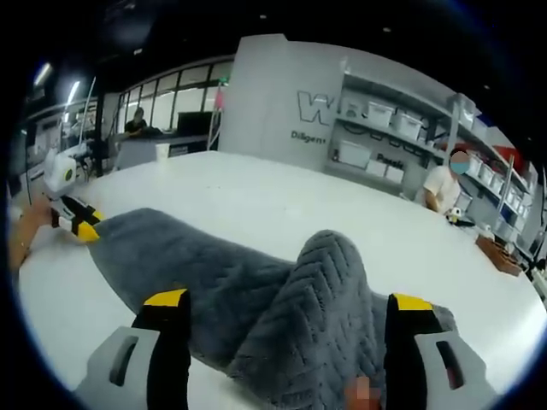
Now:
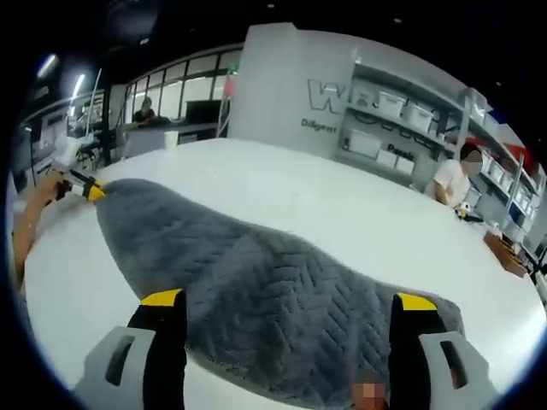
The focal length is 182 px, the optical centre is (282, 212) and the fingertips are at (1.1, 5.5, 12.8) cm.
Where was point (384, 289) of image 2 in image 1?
[378, 302]
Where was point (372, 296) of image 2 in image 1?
[368, 308]
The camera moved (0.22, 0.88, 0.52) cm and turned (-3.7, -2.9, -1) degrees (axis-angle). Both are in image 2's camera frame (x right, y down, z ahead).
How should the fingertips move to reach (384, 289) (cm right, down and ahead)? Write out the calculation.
Match in image 1: (378, 302)
Lens distortion: too large to triangulate
Depth by eye ≈ 18.6 cm
Right of the camera ≈ 12.7 cm
Down from the camera ≈ 9.7 cm
From the fingertips = (right, down, depth) - fingertips = (12.7, 9.7, 18.6) - (1.1, 5.5, 12.8) = (11.6, 4.2, 5.8) cm
Between the fingers? no
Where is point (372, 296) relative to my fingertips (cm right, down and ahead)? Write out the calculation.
Match in image 1: (368, 308)
Lens distortion: too large to triangulate
Depth by eye ≈ 16.3 cm
Right of the camera ≈ 9.6 cm
Down from the camera ≈ 9.1 cm
From the fingertips = (right, down, depth) - fingertips = (9.6, 9.1, 16.3) - (1.1, 5.5, 12.8) = (8.5, 3.6, 3.5) cm
Between the fingers? no
